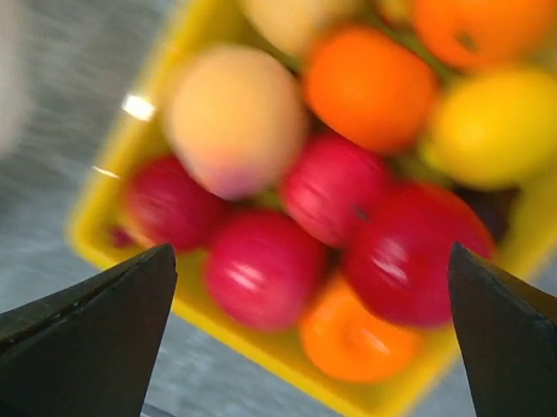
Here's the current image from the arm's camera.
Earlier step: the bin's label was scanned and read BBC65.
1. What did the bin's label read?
It read BBC65.
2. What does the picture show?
A blurry view from above of a yellow container holding red, orange, yellow and peach-coloured fruits, with two dark gripper fingers at the lower edges.
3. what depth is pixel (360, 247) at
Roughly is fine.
25 cm.
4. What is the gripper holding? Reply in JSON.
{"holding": null}
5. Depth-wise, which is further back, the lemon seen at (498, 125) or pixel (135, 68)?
Pixel (135, 68).
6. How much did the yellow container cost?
The photo can't show what the container cost.
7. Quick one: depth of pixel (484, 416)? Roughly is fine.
11 cm.
